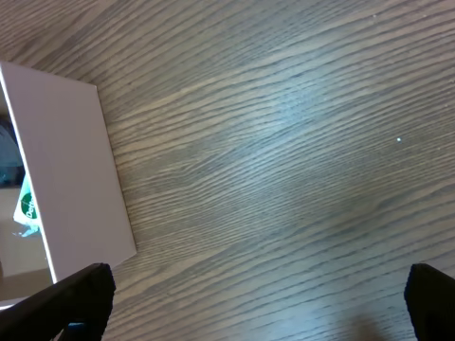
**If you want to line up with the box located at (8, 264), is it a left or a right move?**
left

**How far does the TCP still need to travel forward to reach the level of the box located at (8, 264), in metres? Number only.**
0.210

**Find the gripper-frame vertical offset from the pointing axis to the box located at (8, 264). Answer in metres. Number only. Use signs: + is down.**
0.184

